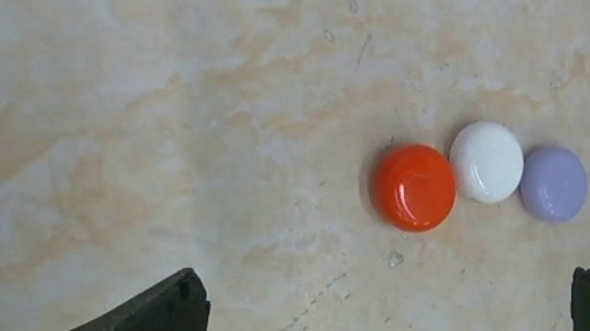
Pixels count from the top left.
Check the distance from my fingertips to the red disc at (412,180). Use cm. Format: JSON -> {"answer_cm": 18.7}
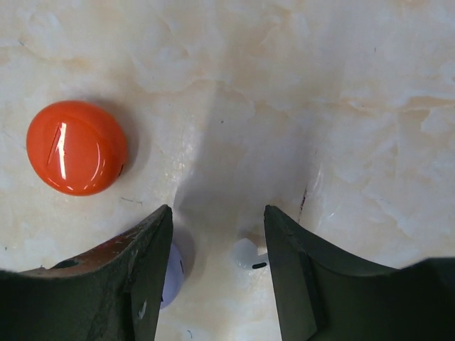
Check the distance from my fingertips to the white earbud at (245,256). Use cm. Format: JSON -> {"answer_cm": 3.3}
